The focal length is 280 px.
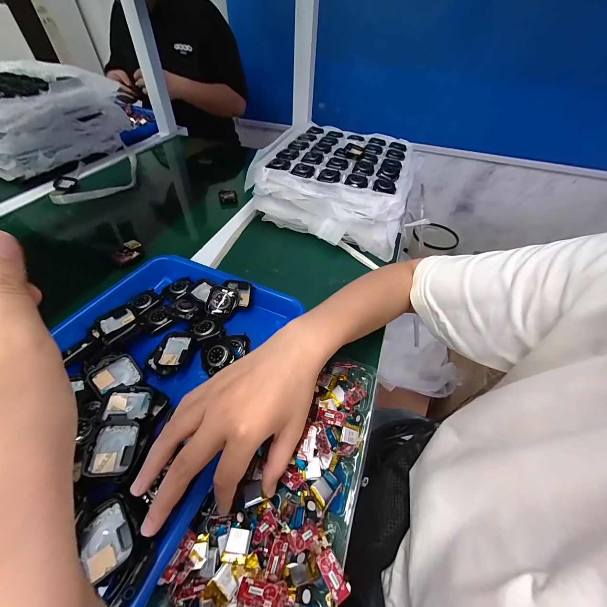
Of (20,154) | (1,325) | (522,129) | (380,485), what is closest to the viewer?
(1,325)

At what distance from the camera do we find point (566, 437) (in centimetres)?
17.7

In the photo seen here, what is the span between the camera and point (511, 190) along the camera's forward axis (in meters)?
1.034

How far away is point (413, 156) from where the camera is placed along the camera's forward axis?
1.747 ft

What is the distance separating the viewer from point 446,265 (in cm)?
30.0

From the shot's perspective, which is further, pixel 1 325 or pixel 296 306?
pixel 296 306

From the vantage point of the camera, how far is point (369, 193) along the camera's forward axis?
44.9 cm

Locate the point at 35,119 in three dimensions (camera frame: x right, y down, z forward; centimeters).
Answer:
(-54.7, -37.4, 56.1)

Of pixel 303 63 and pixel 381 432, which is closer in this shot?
pixel 381 432

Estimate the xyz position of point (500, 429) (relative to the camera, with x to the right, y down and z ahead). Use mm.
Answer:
(171, 109, 239)

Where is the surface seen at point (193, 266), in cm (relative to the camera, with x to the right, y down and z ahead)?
(-16.2, -5.4, 40.3)

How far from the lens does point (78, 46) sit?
1.224 meters

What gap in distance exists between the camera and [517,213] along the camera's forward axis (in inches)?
43.96

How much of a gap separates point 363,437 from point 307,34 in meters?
0.795

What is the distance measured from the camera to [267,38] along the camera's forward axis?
2.600ft

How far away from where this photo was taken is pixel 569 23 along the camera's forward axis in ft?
1.365

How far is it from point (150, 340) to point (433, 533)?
0.351 metres

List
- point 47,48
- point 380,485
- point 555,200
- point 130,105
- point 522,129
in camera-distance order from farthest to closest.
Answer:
point 47,48 → point 555,200 → point 130,105 → point 522,129 → point 380,485

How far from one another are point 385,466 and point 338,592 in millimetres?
170

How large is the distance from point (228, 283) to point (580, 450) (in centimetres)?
36.4

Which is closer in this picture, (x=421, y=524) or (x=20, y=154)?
(x=421, y=524)

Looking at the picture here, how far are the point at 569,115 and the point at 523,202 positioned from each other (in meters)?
0.483

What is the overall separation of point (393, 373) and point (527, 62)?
74.3 centimetres
